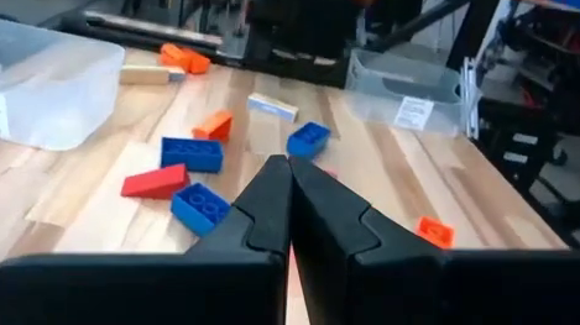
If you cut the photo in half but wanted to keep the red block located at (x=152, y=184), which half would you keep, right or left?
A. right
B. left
B
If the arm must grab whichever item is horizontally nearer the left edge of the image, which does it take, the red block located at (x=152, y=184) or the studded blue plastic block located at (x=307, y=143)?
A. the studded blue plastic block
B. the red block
B
